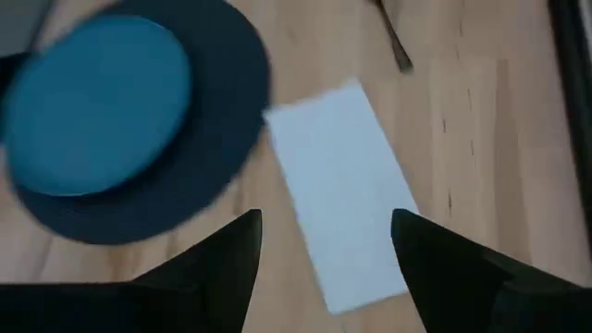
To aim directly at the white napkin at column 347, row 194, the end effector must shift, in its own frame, down.
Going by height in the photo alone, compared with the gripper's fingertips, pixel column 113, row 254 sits lower.
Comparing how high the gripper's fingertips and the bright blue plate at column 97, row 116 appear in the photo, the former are lower.
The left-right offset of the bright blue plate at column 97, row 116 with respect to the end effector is 282 millimeters to the left.
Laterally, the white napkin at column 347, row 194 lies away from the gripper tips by 43 millimeters to the right.
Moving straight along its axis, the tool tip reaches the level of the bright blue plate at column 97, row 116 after 305 millimeters.
